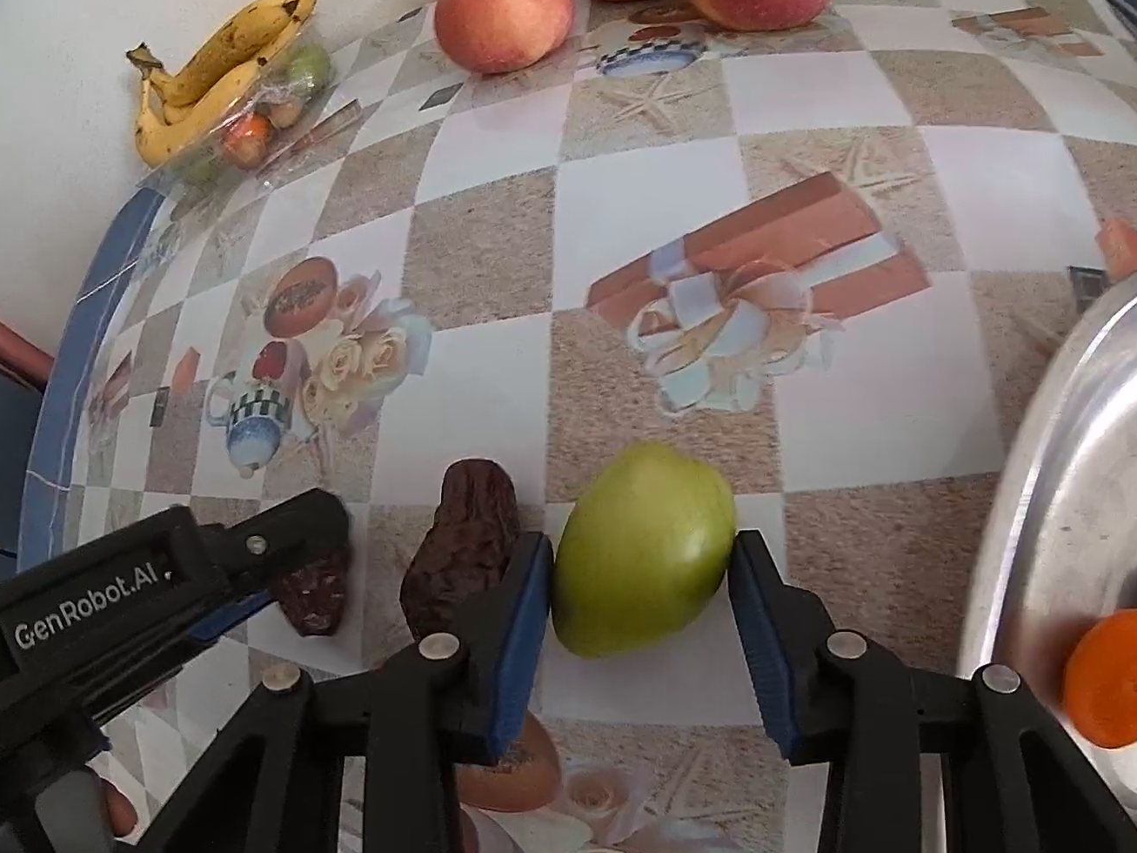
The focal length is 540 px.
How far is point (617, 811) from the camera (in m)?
0.12
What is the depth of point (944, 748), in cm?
6.2
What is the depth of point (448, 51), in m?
0.22
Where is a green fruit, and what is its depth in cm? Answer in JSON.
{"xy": [649, 534], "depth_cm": 10.7}
